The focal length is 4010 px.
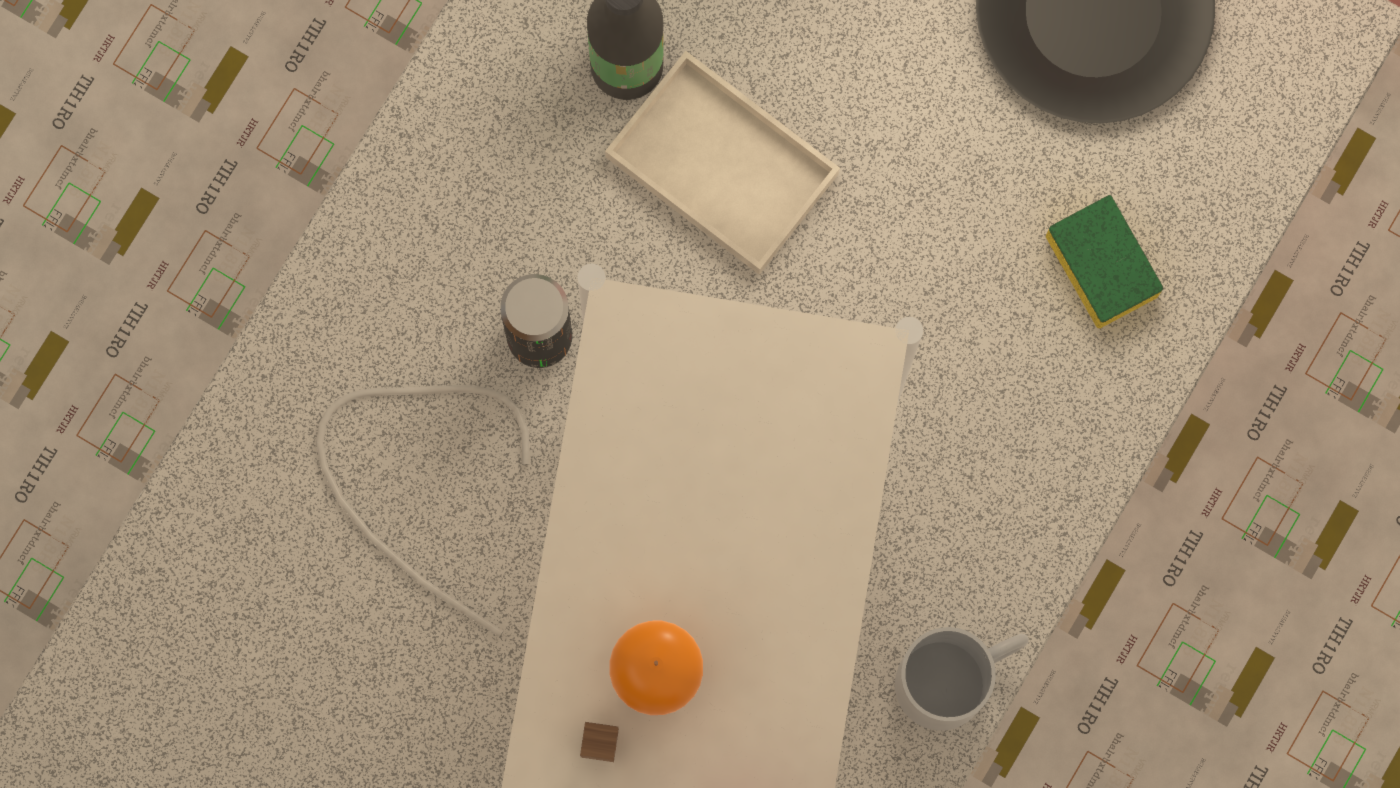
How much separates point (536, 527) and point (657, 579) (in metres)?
0.541

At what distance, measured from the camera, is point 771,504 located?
2690 mm

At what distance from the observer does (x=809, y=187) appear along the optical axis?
128.16 inches

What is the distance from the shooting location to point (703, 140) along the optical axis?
326.1 centimetres

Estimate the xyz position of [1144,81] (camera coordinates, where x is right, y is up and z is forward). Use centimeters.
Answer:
(36.2, 25.4, 326.3)

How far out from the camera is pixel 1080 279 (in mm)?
3212

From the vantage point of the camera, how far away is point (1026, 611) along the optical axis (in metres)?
3.204

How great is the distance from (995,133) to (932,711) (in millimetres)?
475

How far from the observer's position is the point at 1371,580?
155.85 inches

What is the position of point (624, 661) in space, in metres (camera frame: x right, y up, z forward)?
(-0.049, -0.175, 2.621)

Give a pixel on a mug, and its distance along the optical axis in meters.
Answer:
(949, 676), 3.191 meters

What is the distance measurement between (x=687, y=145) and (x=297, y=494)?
1.391 feet

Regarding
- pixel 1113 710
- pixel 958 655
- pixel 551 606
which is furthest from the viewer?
pixel 1113 710

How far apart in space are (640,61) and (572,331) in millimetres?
235

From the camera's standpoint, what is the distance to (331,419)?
322.5cm

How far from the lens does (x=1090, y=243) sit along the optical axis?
3217mm

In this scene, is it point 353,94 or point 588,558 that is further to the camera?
point 353,94

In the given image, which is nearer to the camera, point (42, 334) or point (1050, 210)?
point (1050, 210)
